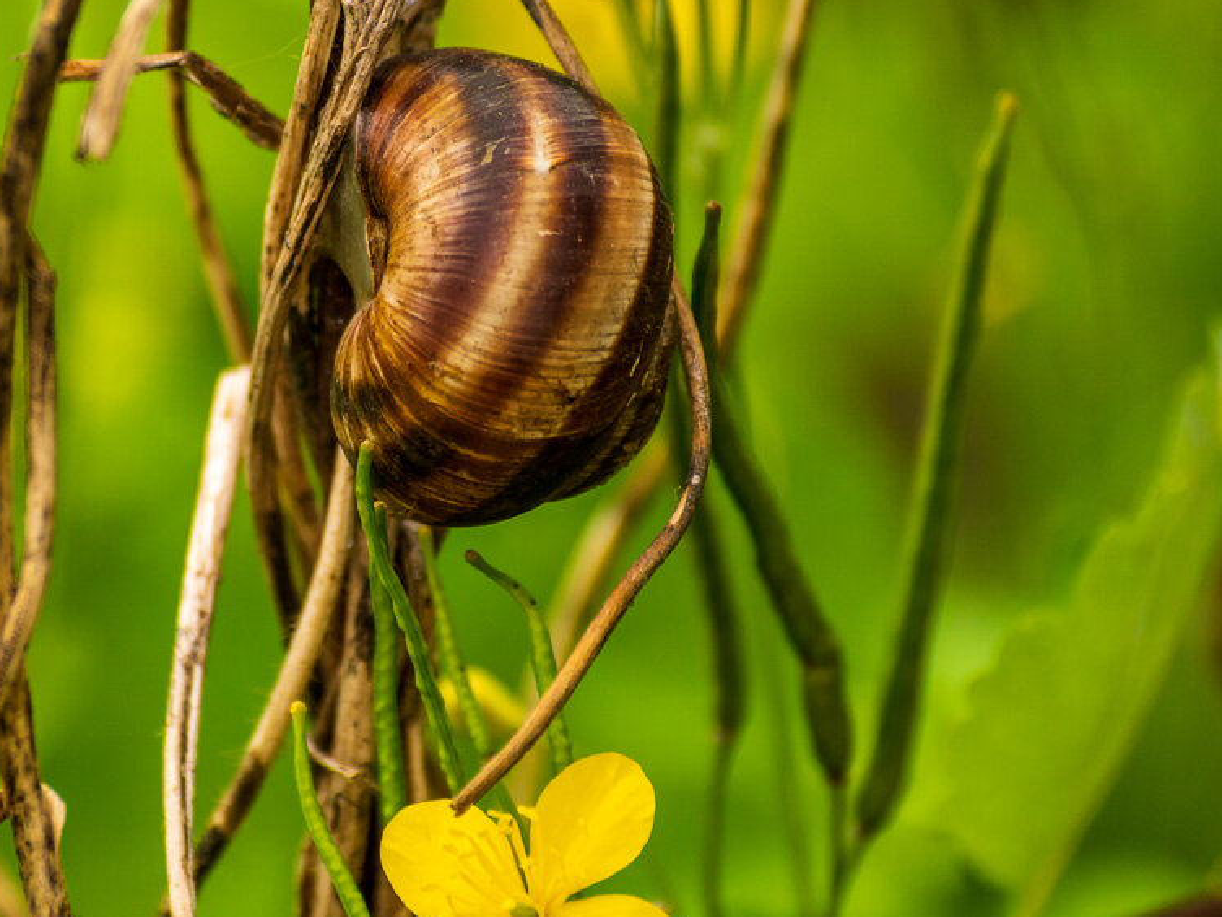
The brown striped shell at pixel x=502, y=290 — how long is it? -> 3.3cm
